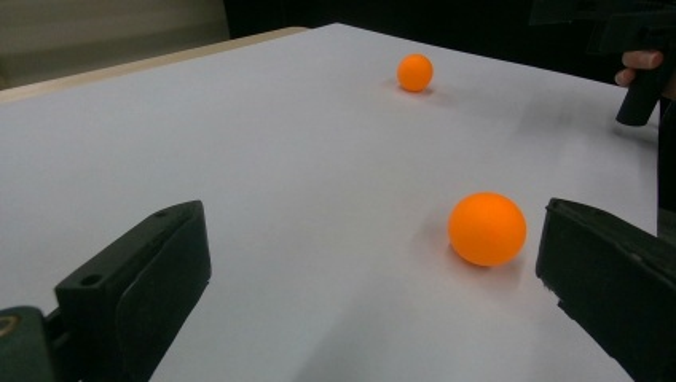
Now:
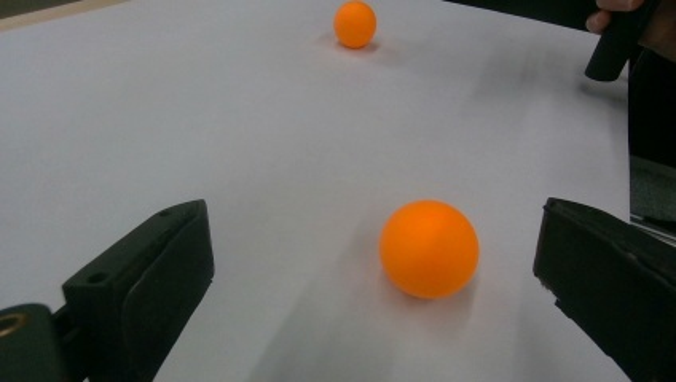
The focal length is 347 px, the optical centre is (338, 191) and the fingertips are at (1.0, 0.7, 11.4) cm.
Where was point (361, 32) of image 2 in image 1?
[419, 78]
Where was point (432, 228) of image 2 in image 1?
[491, 211]
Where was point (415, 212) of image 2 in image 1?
[477, 200]
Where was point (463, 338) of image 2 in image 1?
[513, 299]
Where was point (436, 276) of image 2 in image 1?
[494, 244]
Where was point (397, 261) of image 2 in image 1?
[463, 236]
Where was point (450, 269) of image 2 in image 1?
[505, 242]
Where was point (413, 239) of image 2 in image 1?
[476, 219]
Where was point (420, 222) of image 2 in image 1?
[481, 206]
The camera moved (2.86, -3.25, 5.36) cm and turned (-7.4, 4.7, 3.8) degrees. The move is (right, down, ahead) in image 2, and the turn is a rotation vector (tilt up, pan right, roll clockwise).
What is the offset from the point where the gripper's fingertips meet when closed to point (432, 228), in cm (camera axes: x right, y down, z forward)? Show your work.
Same point in image 1: (491, 211)
Lens distortion: small
Corrected for the turn = (491, 211) rotated by (7.4, -4.7, -3.8) degrees = (458, 157)
Shift in y = 157 − 228 = -71 px
Pixels from centre = 157 − 191 = -34 px
Depth = (focal length × move down − pixels from centre × move ahead) ÷ shift = (347 × (-3.25) − (-34) × 5.36) ÷ (-71) = (-1127.75 − (-182.24)) ÷ (-71) = -945.51 ÷ (-71) = 13.3 cm
Right of the camera = (x − centre x) × depth ÷ focal length = (432 − 338) × 13.3 ÷ 347 = 3.6 cm
Down from the camera = (y − centre y) × depth ÷ focal length = (228 − 191) × 13.3 ÷ 347 = 1.4 cm
From the fingertips = (right, down, depth) − fingertips = (3.6, 1.4, 13.3) − (1.0, 0.7, 11.4) = (2.6, 0.7, 1.9) cm
If I closed now, would that point be between the fingertips? no
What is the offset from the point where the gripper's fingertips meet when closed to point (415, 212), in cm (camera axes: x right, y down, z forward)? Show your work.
Same point in image 1: (477, 200)
Lens distortion: small
Corrected for the turn = (477, 200) rotated by (7.4, -4.7, -3.8) degrees = (445, 147)
Shift in y = 147 − 212 = -65 px
Pixels from centre = 147 − 191 = -44 px
Depth = (focal length × move down − pixels from centre × move ahead) ÷ shift = (347 × (-3.25) − (-44) × 5.36) ÷ (-65) = (-1127.75 − (-235.84)) ÷ (-65) = -891.91 ÷ (-65) = 13.7 cm
Right of the camera = (x − centre x) × depth ÷ focal length = (415 − 338) × 13.7 ÷ 347 = 3.0 cm
Down from the camera = (y − centre y) × depth ÷ focal length = (212 − 191) × 13.7 ÷ 347 = 0.8 cm
From the fingertips = (right, down, depth) − fingertips = (3.0, 0.8, 13.7) − (1.0, 0.7, 11.4) = (2.0, 0.1, 2.3) cm
If I closed now, would that point be between the fingertips? no
